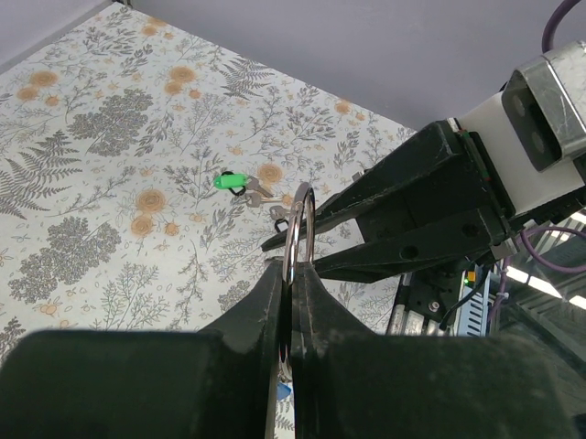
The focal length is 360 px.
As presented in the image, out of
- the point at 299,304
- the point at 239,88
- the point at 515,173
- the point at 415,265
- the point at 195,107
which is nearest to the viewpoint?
the point at 299,304

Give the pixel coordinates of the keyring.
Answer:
[292,247]

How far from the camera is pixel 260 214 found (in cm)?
52.3

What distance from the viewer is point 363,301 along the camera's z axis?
0.484m

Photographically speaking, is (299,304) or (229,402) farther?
(299,304)

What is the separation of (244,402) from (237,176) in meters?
0.507

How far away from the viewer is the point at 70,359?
0.032 m

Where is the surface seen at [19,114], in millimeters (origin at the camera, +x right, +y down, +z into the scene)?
(-416, -166, 531)

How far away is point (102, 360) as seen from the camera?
0.104ft

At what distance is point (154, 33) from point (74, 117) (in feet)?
0.858

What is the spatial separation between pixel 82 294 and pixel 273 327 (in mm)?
423

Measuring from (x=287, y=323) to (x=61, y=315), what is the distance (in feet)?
1.295

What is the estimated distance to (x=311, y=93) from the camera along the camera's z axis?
2.253ft

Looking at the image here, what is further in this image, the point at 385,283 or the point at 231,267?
the point at 385,283

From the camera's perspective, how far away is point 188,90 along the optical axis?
62.7 centimetres

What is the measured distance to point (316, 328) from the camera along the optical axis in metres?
0.078

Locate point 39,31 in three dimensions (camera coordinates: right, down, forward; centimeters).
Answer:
(-45.2, -34.2, 62.4)

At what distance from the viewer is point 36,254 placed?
43.1 centimetres
